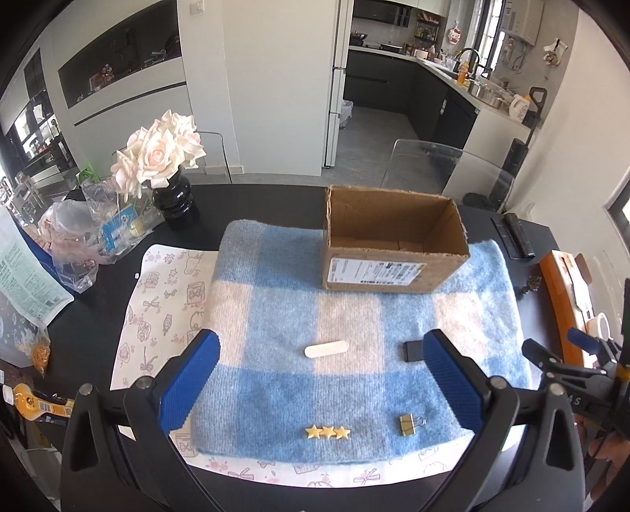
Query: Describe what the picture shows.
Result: Two dark gripper arms with blue pads reach over a black table where a checked cloth holds an open cardboard box and a few small items, with flowers, plastic bags and a kitchen beyond.
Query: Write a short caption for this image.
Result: Robot grippers hover over small objects and an open box on a checked cloth.
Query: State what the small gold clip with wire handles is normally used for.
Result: It is normally used to hold sheets of paper together.
Query: Find the depth of the blue-and-white checked cloth at [354, 315].
Result: It's about 35.3 cm away.
